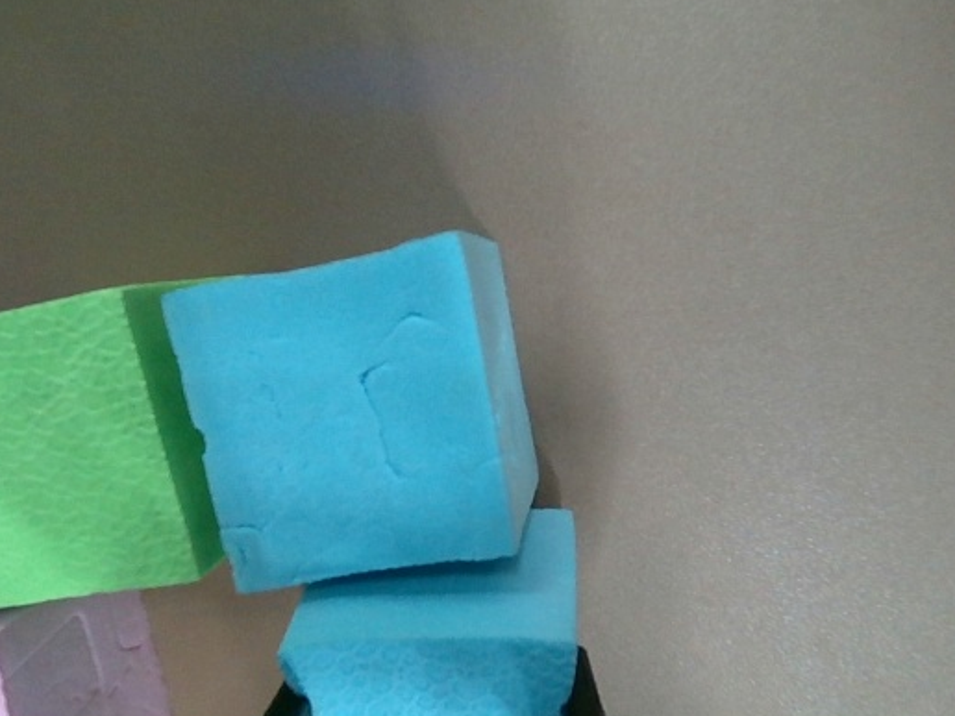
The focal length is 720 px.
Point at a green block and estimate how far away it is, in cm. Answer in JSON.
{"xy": [49, 446], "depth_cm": 13.9}
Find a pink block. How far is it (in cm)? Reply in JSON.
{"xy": [15, 692], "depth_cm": 15.7}
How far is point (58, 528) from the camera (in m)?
0.142
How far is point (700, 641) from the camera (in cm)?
19.8
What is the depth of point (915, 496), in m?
0.184
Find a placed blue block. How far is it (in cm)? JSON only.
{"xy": [352, 385], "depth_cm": 13.5}
